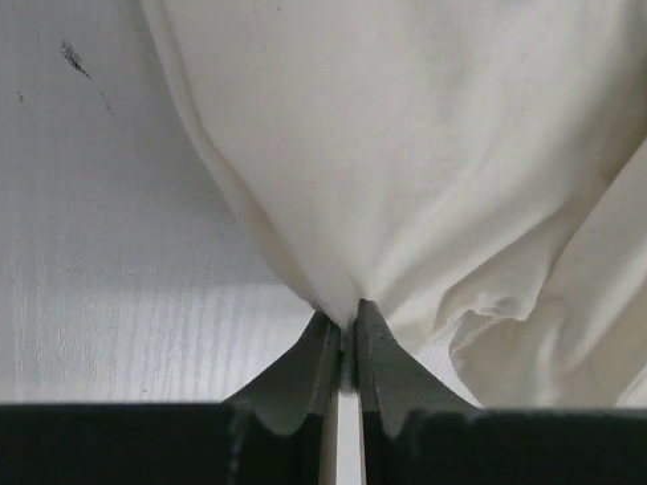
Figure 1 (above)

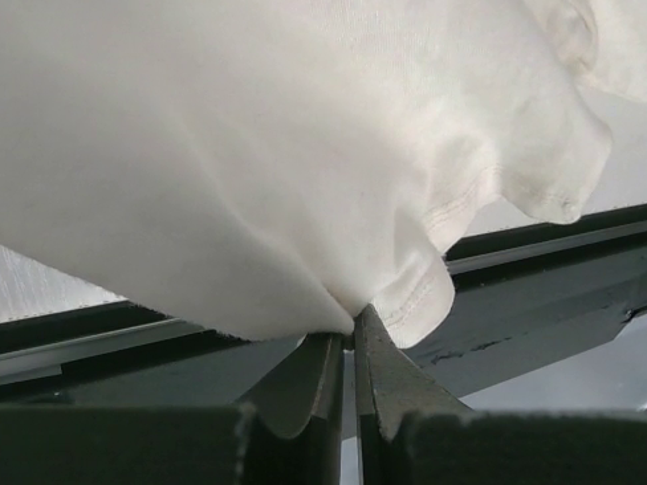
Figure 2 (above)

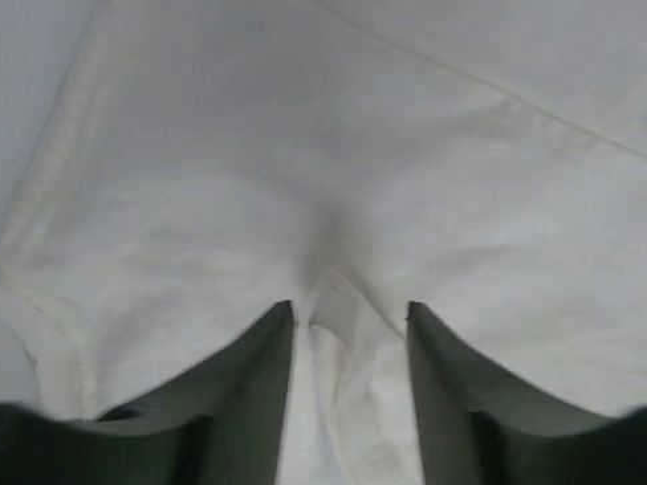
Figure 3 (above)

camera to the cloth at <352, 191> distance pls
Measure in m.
0.176

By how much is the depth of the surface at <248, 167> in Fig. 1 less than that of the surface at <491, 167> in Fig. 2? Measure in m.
0.045

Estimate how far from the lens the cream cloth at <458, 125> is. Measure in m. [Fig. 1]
0.143

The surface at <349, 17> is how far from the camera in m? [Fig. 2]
0.127

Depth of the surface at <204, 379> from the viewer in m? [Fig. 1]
0.166

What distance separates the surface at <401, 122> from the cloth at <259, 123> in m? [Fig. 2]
0.045

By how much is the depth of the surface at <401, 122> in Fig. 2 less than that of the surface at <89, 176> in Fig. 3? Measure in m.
0.030

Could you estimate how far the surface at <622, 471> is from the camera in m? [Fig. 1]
0.030

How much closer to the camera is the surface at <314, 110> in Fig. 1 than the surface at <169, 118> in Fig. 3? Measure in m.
0.038

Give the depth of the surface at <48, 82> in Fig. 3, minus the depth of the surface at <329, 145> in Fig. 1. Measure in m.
0.033

